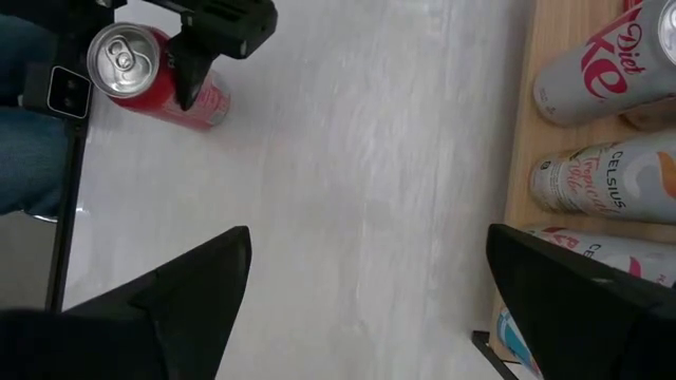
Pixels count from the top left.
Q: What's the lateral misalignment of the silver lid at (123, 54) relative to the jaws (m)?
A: Approximately 0.156 m to the left.
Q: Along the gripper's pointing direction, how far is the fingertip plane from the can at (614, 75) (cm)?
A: Estimated 14.1 cm.
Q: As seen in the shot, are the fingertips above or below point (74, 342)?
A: In the shot, the fingertips are above point (74, 342).
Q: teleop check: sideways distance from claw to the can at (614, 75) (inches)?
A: Maybe 6.8 in to the right.
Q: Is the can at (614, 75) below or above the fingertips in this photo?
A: The can at (614, 75) appears above the fingertips in the photo.
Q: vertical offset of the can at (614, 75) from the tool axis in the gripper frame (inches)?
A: Go 1.9 in up.
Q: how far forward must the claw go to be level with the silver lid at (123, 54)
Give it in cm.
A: Still 15.3 cm.
